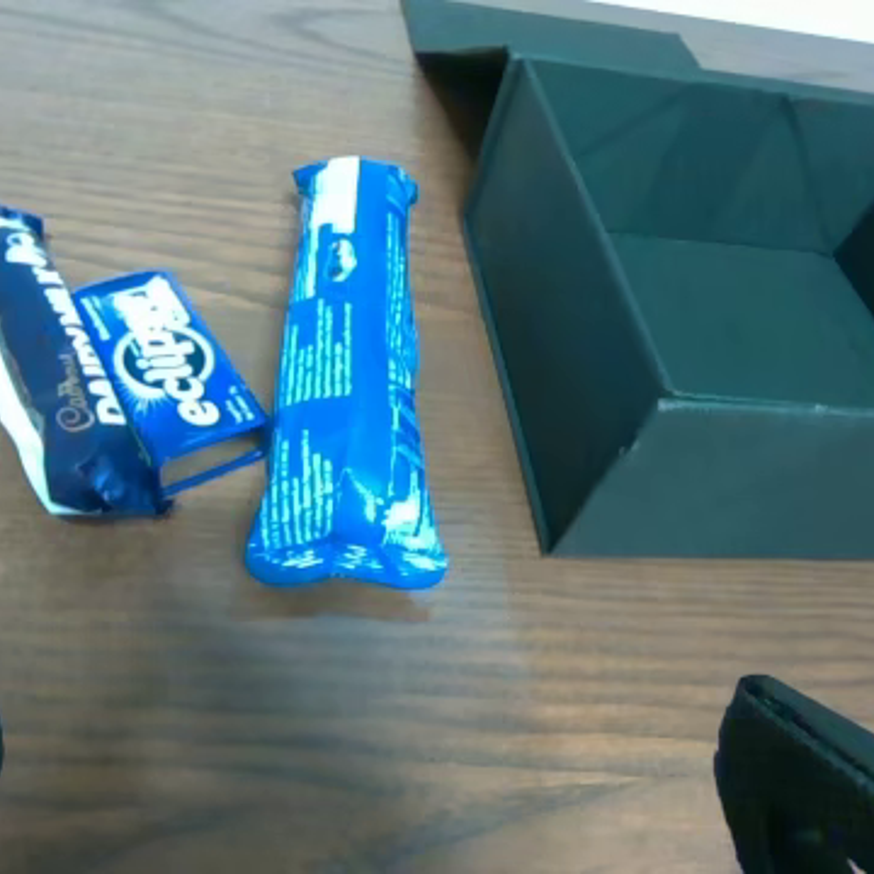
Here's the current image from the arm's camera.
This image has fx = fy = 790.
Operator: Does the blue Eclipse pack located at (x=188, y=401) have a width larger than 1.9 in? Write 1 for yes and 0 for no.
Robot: 0
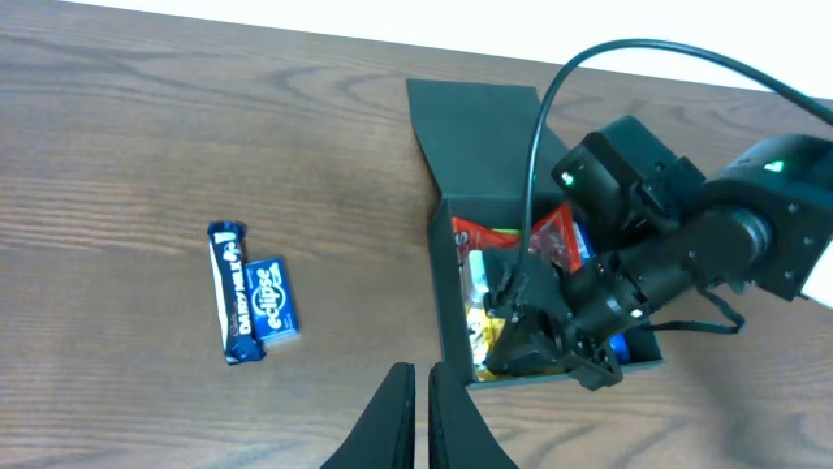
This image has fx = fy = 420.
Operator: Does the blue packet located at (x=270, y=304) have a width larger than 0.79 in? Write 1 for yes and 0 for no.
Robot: 1
